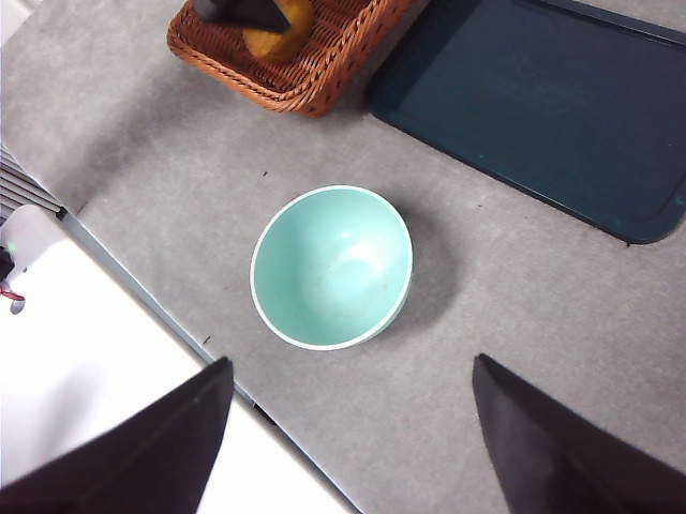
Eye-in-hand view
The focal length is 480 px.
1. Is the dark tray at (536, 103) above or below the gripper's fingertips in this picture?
above
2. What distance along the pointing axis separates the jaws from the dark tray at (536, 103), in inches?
11.5 inches
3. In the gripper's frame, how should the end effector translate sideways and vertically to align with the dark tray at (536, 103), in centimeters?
14.4 centimeters right; 4.6 centimeters up
